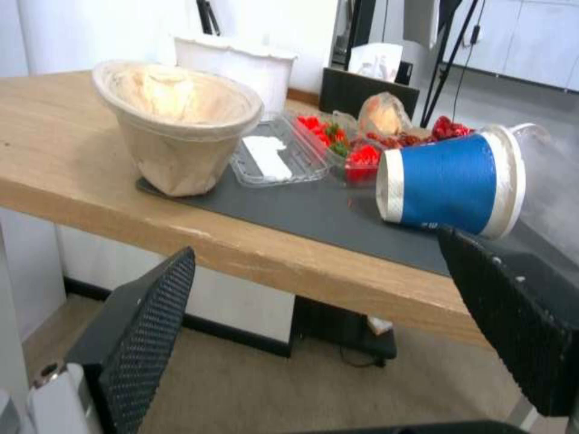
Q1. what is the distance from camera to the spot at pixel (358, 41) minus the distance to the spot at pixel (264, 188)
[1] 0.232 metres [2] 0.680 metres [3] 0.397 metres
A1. [2]

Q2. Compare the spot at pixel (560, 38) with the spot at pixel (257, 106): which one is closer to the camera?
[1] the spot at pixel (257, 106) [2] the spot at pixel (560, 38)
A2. [1]

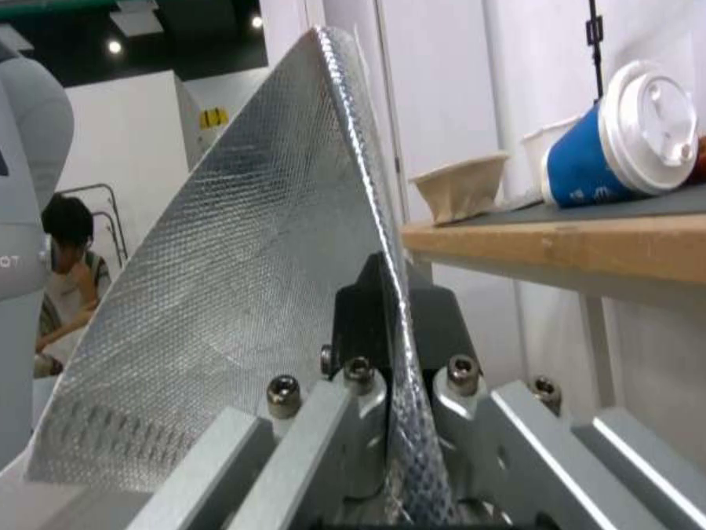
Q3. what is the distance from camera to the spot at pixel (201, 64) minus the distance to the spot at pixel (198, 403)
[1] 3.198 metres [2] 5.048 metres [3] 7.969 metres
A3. [2]

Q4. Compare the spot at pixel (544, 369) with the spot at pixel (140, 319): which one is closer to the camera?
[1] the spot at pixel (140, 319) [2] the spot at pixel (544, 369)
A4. [1]

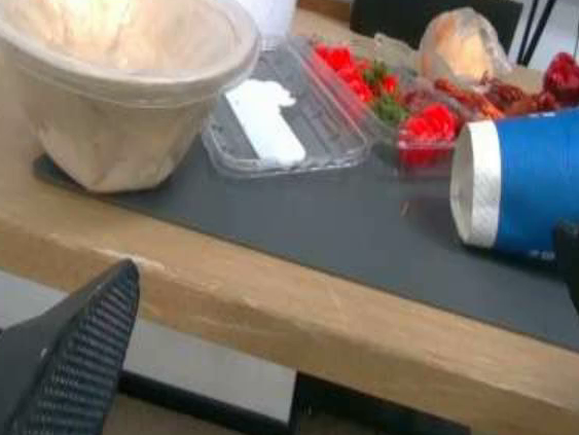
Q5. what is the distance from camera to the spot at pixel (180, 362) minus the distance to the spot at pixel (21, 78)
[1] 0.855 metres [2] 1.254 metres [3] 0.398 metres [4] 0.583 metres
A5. [1]

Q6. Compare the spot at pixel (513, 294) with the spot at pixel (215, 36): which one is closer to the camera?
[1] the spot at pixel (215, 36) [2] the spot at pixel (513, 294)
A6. [2]

